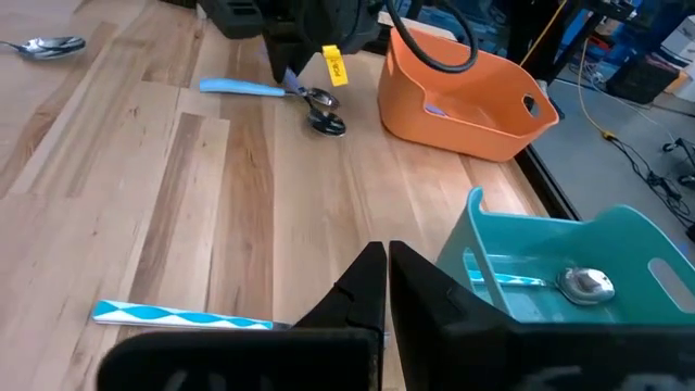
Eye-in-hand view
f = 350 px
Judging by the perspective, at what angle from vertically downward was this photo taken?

45°

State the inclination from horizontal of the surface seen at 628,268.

81°

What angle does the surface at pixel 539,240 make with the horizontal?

77°

